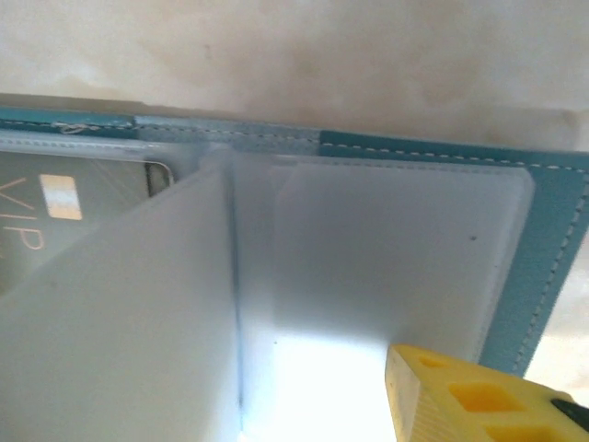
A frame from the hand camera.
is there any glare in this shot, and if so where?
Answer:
yes, bright glare near the bottom middle
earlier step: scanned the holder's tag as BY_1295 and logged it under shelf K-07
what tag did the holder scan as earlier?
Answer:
BY_1295
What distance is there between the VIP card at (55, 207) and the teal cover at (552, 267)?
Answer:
The Euclidean distance from the VIP card at (55, 207) to the teal cover at (552, 267) measures 4.8 in.
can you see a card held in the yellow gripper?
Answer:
no, no card held there
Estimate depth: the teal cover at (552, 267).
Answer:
The teal cover at (552, 267) is at a depth of 3.4 in.
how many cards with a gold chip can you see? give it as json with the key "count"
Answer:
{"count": 1}
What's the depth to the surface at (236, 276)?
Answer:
The surface at (236, 276) is at a depth of 3.5 in.
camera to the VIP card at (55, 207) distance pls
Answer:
From where the picture was taken, the VIP card at (55, 207) is about 3.4 in away.
